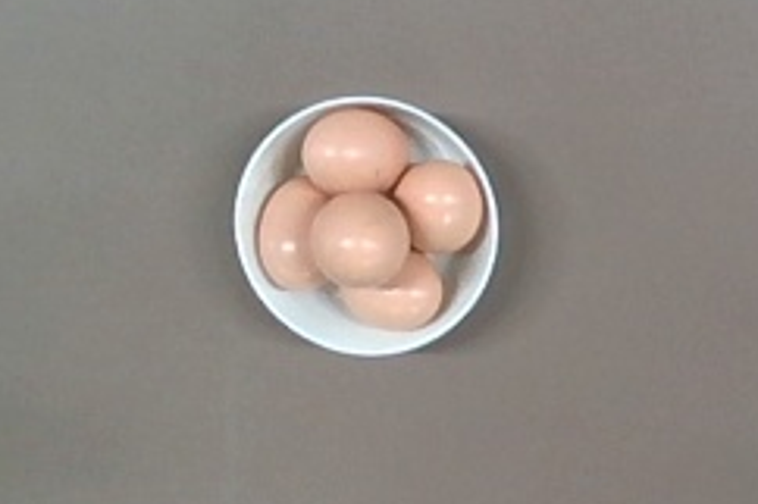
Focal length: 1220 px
Operator: is the brown egg at 355,148 thinner than 60 millimetres across
Robot: Yes
